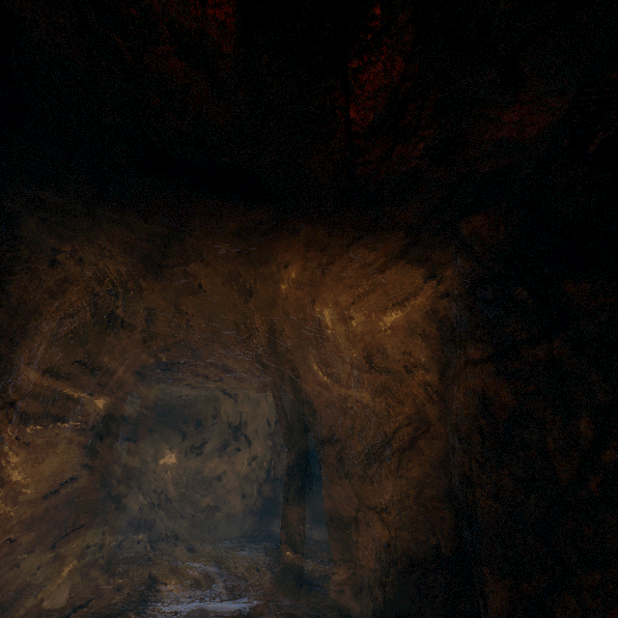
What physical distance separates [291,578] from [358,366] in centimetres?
471

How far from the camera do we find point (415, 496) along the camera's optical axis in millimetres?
3648

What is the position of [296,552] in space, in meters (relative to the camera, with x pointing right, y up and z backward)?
(-0.25, -5.08, -6.44)

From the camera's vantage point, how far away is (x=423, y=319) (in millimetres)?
4371

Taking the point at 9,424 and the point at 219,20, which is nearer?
the point at 219,20

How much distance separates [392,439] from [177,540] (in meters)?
9.12

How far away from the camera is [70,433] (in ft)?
18.7

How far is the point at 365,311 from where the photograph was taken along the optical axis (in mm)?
5051

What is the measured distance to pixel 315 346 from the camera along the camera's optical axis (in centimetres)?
657

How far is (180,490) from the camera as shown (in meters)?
10.5

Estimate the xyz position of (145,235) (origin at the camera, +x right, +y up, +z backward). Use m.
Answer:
(-1.99, 0.90, -3.76)

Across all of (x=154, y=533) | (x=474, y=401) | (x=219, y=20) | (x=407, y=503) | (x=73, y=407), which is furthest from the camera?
(x=154, y=533)

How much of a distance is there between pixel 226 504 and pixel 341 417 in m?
7.46

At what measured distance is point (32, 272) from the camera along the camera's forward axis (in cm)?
383

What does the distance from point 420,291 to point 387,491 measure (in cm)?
283

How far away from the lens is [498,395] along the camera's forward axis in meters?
2.92

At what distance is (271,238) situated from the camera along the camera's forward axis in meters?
3.51

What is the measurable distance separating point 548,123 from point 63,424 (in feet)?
24.9

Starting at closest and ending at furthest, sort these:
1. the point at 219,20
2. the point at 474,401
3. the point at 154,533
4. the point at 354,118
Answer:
the point at 219,20, the point at 354,118, the point at 474,401, the point at 154,533

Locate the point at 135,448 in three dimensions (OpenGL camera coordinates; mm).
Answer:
(-5027, -4046, -8961)

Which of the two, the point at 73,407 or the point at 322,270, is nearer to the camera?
the point at 322,270

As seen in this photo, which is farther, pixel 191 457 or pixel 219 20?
pixel 191 457

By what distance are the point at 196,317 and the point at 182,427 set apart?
7.55 meters
